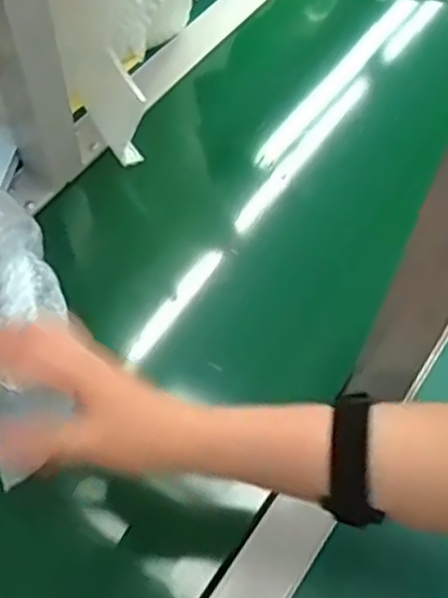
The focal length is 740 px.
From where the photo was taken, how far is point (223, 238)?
1.046 m

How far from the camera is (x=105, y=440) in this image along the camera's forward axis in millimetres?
405

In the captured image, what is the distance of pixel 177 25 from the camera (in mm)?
732

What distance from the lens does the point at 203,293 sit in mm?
1110

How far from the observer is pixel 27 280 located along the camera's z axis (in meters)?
0.569

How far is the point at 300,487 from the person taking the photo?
42.1 centimetres

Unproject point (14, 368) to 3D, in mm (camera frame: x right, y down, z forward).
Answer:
(-117, 37, 421)

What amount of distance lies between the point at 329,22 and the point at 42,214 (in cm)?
60.9

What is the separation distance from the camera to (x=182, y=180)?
3.172 ft

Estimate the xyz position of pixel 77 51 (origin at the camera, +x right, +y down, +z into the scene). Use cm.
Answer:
(-11.7, -19.7, 56.2)

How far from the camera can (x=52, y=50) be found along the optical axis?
0.541 metres

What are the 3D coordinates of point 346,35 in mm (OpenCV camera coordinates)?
(192, -409, 1105)

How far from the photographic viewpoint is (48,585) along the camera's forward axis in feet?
2.594
